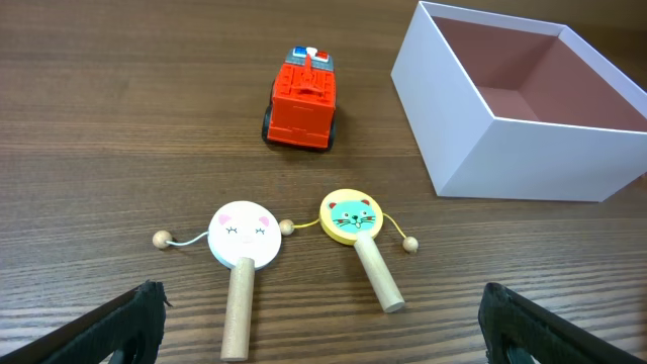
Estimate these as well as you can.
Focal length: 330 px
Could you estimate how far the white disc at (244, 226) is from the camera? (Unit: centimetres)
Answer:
Depth: 22.3 cm.
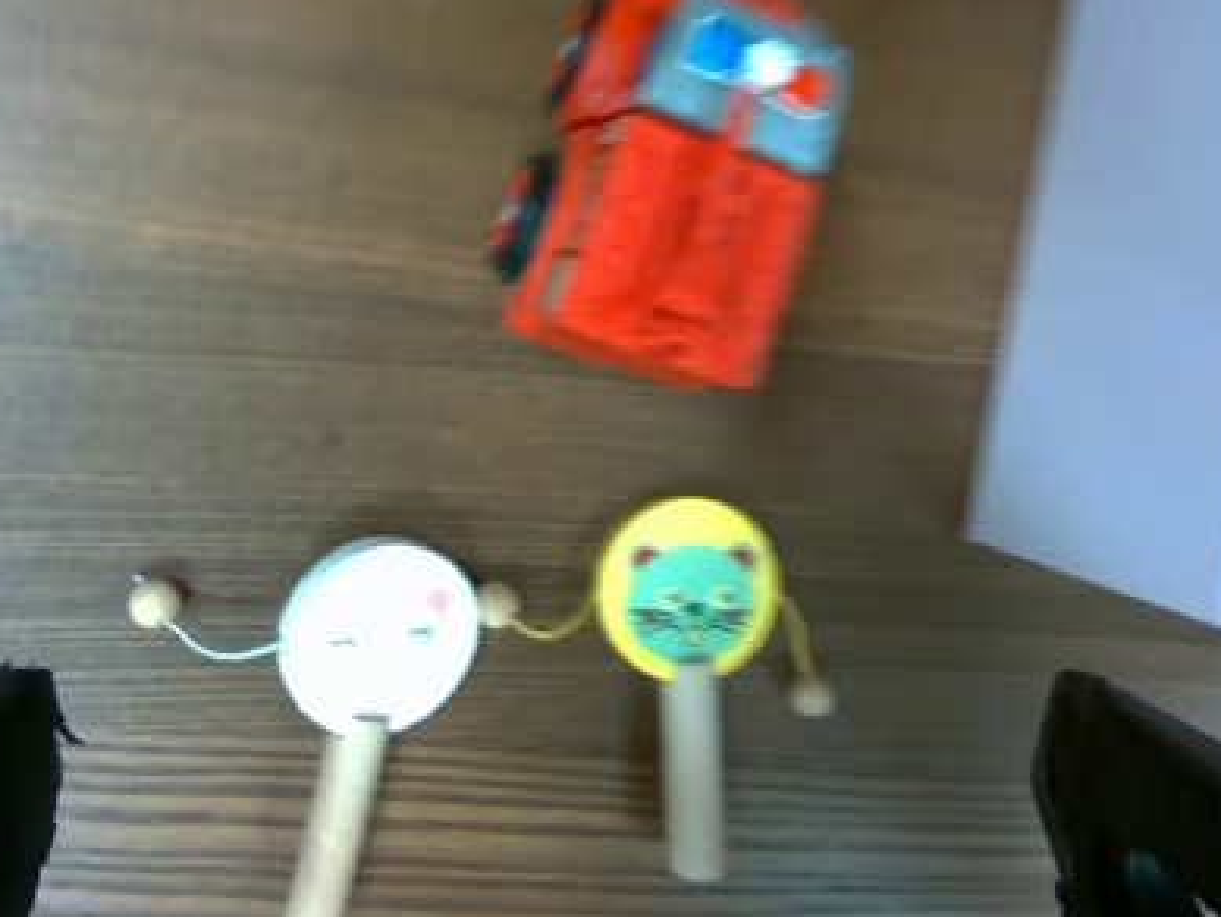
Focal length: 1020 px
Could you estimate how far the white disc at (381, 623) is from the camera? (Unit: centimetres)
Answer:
Depth: 24.7 cm.
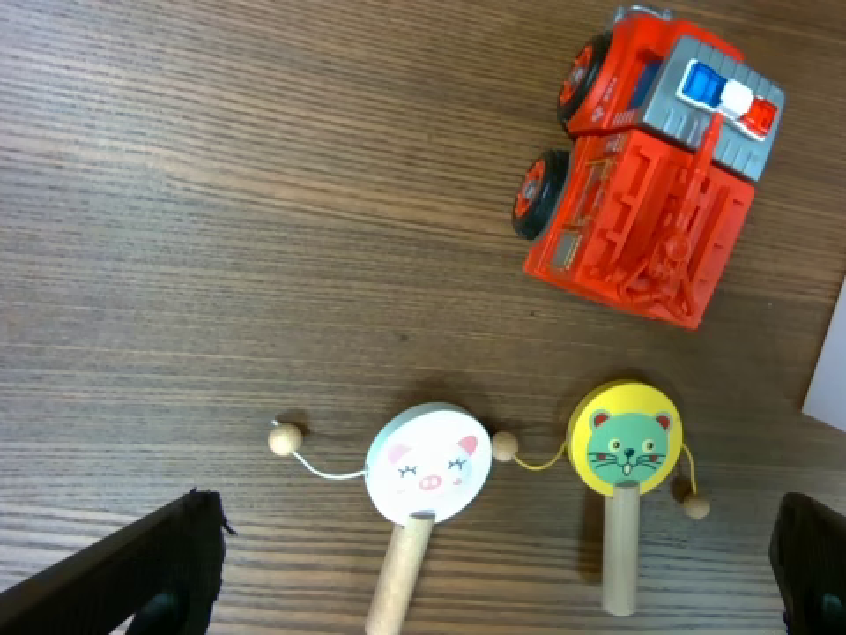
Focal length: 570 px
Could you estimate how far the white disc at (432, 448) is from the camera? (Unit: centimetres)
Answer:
Depth: 21.3 cm.
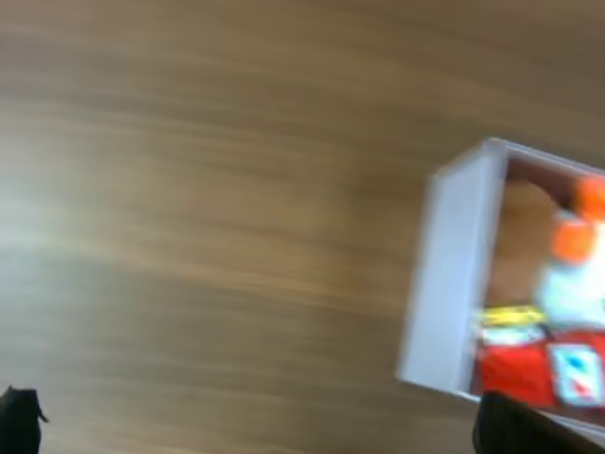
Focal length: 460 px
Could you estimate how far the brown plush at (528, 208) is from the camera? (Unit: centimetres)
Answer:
Depth: 34.2 cm.
